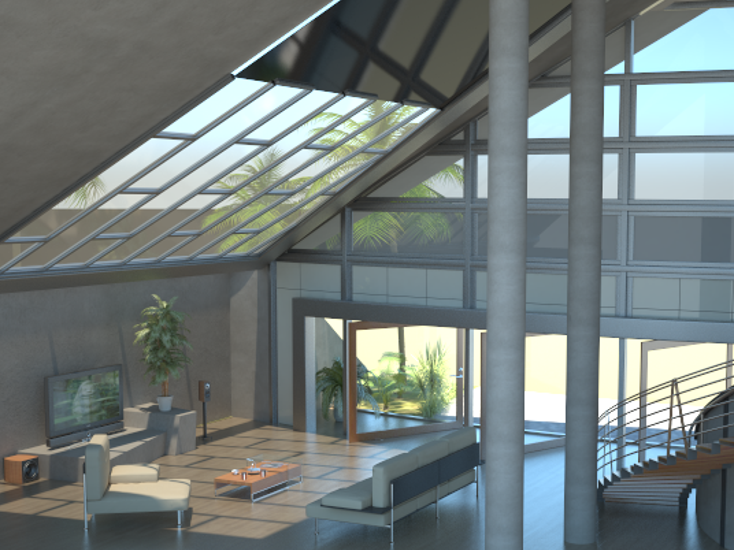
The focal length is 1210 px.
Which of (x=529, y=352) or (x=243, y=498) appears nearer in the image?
(x=243, y=498)

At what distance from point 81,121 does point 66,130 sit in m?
0.20

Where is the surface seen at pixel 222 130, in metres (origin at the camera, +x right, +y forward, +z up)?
(-1.65, 14.29, 1.66)

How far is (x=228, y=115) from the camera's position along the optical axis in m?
13.8

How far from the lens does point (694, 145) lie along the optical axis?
1682 cm

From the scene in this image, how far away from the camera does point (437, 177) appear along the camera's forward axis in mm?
19063

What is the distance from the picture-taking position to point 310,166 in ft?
56.2

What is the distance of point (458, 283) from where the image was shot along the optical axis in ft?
62.1

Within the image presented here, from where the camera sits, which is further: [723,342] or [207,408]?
[207,408]

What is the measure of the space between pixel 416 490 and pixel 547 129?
625 cm

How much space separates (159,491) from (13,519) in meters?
1.94

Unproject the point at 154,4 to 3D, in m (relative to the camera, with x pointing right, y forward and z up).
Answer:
(-1.82, 10.75, 2.32)

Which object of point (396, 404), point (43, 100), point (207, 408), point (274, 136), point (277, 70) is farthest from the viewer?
point (207, 408)

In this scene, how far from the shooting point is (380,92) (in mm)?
15400

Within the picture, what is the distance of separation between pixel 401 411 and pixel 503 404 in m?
8.71

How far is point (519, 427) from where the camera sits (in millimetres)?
11688

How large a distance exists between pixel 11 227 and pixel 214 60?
366 cm

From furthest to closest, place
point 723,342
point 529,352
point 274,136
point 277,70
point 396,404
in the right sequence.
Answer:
1. point 396,404
2. point 529,352
3. point 723,342
4. point 274,136
5. point 277,70

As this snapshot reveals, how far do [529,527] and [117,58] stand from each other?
23.9ft

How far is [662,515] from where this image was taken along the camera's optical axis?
49.2 ft

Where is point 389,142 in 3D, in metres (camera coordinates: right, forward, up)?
(0.34, 17.74, 1.91)

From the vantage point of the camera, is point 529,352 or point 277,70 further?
point 529,352

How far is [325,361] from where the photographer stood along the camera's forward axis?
23053 mm
